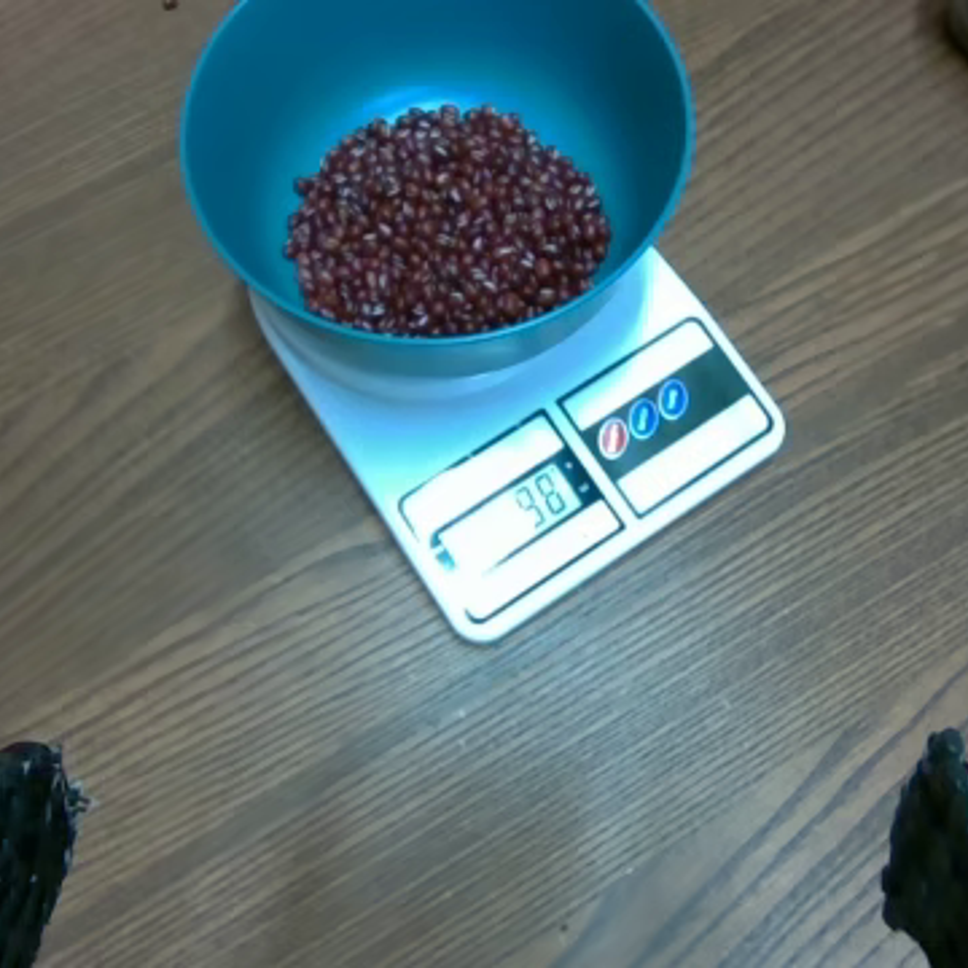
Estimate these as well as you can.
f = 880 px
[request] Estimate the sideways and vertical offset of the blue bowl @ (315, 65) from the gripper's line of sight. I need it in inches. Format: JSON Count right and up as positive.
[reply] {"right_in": -2.6, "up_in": 2.8}
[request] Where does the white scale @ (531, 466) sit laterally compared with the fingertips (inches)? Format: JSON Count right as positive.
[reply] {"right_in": 0.5}
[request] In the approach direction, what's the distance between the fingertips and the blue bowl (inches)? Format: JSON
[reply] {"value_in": 11.4}
